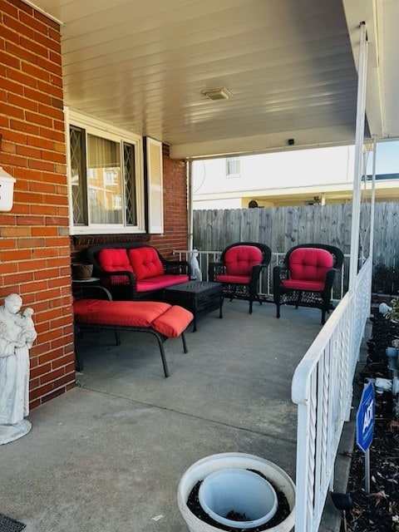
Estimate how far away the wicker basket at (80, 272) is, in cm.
416.4
